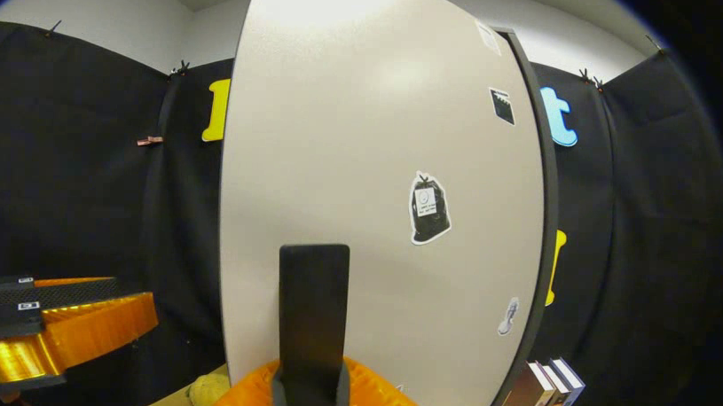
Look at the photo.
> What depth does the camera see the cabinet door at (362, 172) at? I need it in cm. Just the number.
16.8
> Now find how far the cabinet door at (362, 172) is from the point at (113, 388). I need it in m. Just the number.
1.296
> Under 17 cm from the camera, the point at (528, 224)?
No.
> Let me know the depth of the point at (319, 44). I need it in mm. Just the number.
166
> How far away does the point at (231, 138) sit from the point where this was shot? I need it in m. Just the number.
0.136
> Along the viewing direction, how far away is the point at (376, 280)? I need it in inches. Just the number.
6.5
